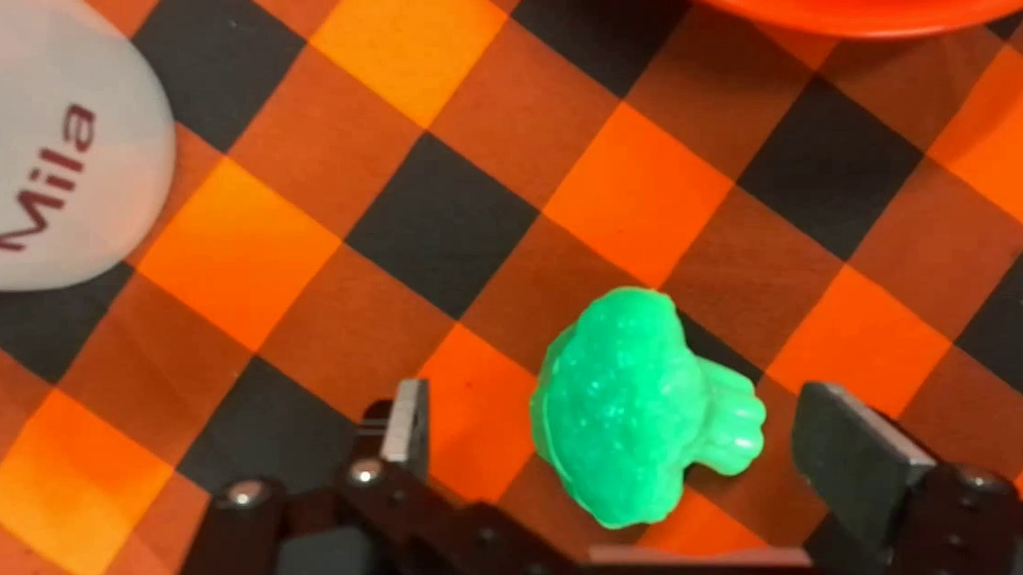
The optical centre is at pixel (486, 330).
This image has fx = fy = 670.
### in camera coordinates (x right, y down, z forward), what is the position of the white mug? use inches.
(-3.5, -1.4, 5.3)

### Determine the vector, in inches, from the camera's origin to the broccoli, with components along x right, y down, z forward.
(1.3, 0.7, 6.2)

